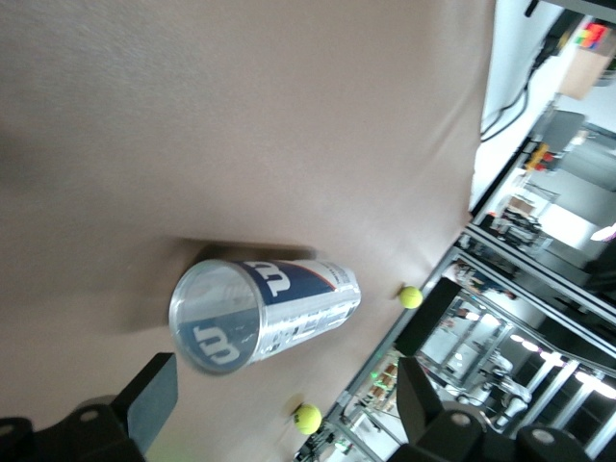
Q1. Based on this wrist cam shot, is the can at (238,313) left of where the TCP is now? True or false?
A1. true

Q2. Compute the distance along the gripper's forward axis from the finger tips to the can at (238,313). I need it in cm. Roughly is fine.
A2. 9 cm

